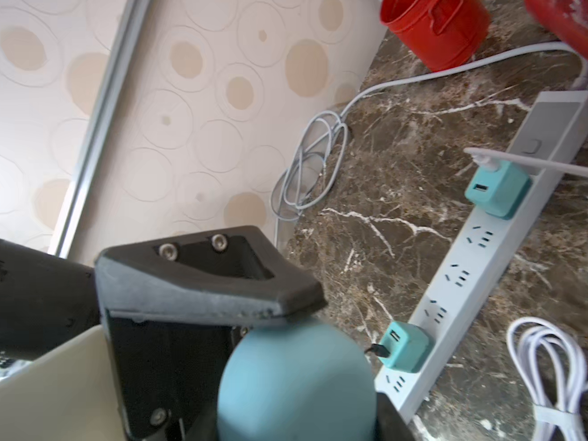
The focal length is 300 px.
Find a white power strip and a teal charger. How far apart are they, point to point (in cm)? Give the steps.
White power strip: at (559, 121), depth ≈ 26.9 cm
Teal charger: at (497, 190), depth ≈ 25.5 cm
Gap in the image plane ≈ 8.9 cm
Depth gap = 26.9 - 25.5 = 1.4 cm
Total distance = √(gap in the image plane² + depth gap²) = √(8.9² + 1.4²) = 9.0 cm
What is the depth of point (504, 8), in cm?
39.0
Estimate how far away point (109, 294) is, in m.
0.108
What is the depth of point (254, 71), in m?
0.619
